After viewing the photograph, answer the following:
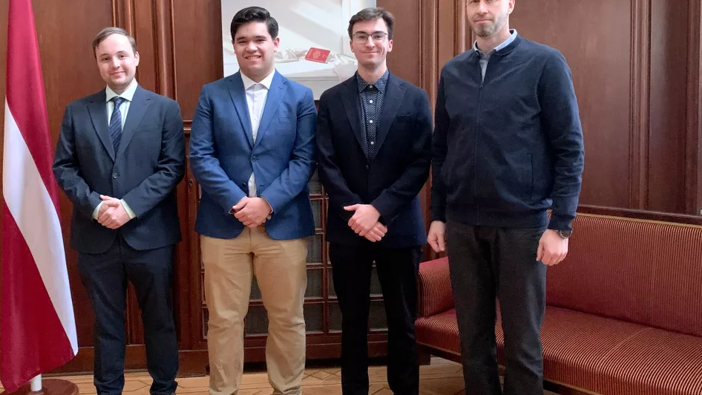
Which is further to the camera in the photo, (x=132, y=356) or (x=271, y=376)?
(x=132, y=356)

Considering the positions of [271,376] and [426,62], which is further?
[426,62]

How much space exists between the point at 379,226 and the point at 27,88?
1.58 meters

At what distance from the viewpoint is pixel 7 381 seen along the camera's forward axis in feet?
8.06

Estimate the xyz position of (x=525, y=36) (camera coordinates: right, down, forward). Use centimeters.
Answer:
(87, -80, 303)

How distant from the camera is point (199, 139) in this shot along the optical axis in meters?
2.23

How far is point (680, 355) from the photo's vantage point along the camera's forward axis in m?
2.04

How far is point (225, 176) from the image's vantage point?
218cm

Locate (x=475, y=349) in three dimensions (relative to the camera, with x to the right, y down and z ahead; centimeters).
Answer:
(43, 53, 209)

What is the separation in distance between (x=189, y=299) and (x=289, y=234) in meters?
0.96

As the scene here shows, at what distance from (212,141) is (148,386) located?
1279 millimetres

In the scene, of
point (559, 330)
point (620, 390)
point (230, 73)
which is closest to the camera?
point (620, 390)

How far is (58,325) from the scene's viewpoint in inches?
98.8

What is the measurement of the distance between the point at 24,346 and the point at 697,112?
325 centimetres

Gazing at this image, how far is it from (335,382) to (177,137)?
1.36 metres

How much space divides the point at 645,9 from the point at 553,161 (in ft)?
5.22

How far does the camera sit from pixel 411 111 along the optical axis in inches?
85.5

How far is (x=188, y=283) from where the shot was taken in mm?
2912

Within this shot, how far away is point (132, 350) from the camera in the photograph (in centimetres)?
293

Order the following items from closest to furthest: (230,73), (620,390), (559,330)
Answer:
(620,390) → (559,330) → (230,73)

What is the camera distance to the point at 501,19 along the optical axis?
1.91 m

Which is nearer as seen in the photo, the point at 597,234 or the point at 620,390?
the point at 620,390

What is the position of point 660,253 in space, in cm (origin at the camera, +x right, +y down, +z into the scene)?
(120, 22, 236)
